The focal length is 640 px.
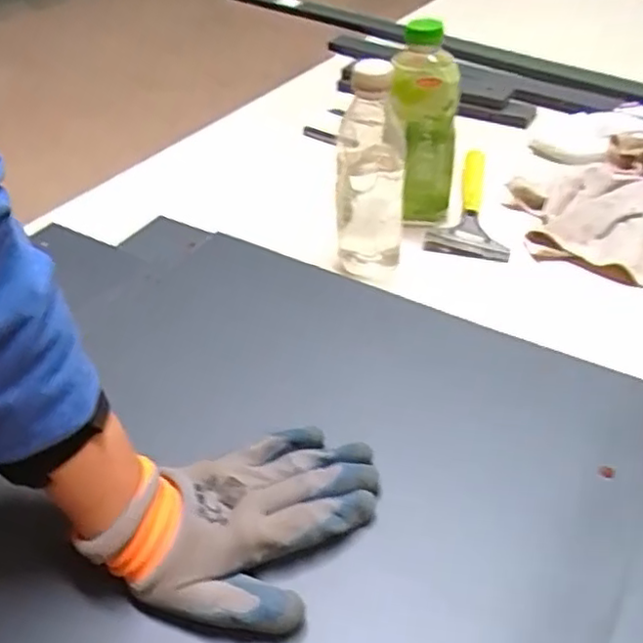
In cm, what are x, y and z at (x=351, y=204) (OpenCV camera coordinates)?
(3.4, -13.4, 73.9)

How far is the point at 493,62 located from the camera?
115.4 centimetres

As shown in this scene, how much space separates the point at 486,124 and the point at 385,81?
455 millimetres

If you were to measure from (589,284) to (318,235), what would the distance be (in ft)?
1.964

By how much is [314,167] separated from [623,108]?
1.577ft

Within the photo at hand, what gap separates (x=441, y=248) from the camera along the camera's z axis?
2.484 feet

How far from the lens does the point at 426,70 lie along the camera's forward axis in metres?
0.704

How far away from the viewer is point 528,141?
3.150ft

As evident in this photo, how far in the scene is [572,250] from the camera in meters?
0.730

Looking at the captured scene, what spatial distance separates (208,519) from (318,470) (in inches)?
3.05

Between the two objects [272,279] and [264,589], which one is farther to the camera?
[272,279]

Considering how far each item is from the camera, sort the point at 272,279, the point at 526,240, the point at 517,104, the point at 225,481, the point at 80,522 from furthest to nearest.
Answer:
the point at 517,104, the point at 526,240, the point at 272,279, the point at 225,481, the point at 80,522

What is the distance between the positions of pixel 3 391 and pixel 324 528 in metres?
0.200

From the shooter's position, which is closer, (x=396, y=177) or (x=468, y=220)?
(x=396, y=177)

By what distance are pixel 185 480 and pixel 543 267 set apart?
49.9 cm

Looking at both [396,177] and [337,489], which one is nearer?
[337,489]

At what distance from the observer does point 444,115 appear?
2.330 ft

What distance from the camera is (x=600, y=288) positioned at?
70.5 cm

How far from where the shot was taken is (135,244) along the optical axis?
70.7 centimetres

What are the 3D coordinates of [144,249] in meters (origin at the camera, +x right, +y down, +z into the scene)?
(-0.194, -0.078, 0.703)

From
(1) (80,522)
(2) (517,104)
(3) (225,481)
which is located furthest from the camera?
(2) (517,104)

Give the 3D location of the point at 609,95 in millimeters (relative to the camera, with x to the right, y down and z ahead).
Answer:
(471, -370, 1054)

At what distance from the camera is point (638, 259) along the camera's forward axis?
2.300ft
